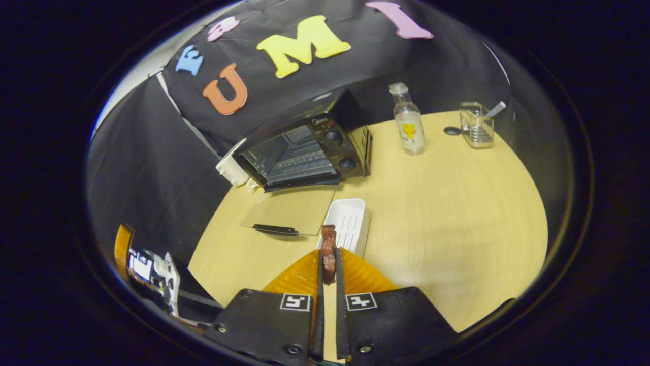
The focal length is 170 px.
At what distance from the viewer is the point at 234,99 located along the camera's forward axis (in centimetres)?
62.4

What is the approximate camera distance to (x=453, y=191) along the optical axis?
0.797 ft

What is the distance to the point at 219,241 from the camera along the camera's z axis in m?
0.509

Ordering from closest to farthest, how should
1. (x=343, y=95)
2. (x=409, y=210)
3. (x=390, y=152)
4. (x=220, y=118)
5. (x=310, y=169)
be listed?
1. (x=409, y=210)
2. (x=343, y=95)
3. (x=390, y=152)
4. (x=310, y=169)
5. (x=220, y=118)

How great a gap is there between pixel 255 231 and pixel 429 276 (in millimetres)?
458

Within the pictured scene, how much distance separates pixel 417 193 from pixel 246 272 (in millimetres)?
466

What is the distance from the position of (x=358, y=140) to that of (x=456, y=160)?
24.0 centimetres

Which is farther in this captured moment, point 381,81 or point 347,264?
point 381,81

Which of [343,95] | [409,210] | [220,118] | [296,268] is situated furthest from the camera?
[220,118]

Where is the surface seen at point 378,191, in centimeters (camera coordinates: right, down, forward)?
(11.2, 1.4, 33.7)

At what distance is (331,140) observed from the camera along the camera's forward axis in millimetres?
296

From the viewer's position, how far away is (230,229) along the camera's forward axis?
526 millimetres

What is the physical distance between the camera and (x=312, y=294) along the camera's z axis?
73 mm

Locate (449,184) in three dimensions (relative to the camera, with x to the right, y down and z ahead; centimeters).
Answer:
(24.5, -0.4, 25.7)

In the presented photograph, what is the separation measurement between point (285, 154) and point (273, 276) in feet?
1.499

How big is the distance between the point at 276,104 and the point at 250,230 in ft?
1.998

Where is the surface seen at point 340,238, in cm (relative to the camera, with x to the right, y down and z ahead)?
(2.7, 11.0, 28.9)

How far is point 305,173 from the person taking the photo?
452 millimetres

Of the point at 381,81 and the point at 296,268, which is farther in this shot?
the point at 381,81

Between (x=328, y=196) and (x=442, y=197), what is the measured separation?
26.0 cm

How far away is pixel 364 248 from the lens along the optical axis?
254 millimetres

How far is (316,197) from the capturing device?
1.372 feet

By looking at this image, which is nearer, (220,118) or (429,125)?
(429,125)
